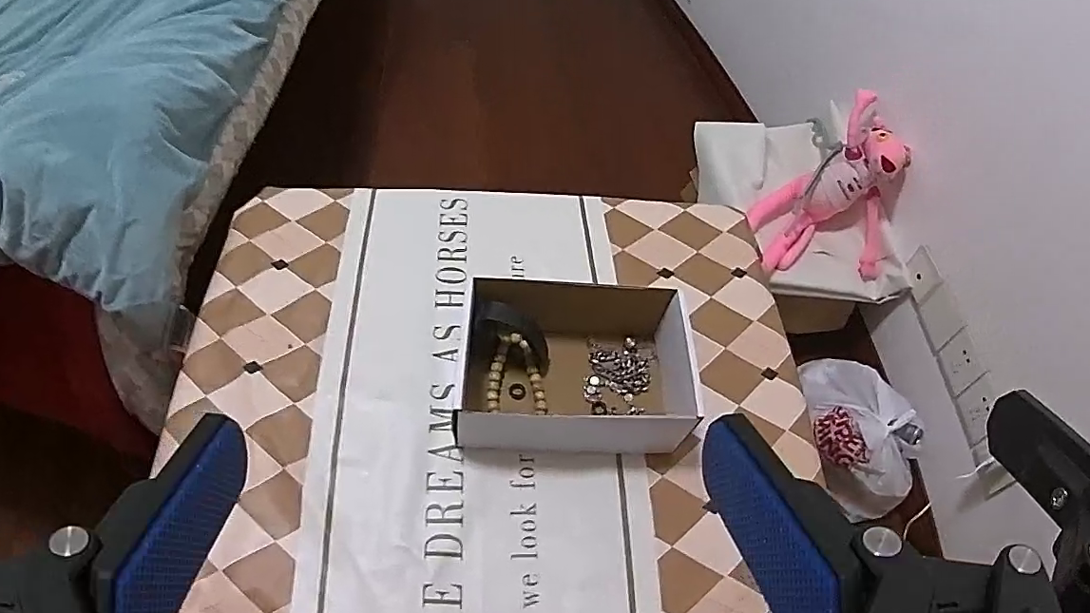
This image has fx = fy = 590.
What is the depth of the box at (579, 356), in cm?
47.1
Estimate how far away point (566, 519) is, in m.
0.399
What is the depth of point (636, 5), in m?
1.953
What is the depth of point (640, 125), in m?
1.455
